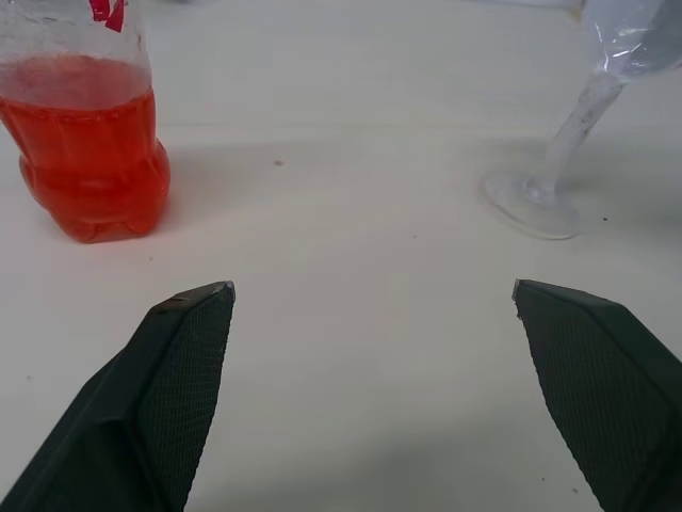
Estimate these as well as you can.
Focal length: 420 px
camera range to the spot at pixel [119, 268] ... 19.2 cm
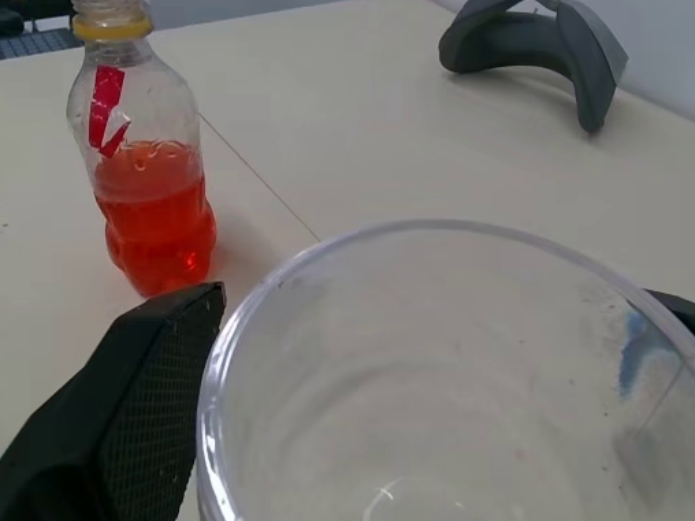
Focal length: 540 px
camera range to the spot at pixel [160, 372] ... 7.0 cm
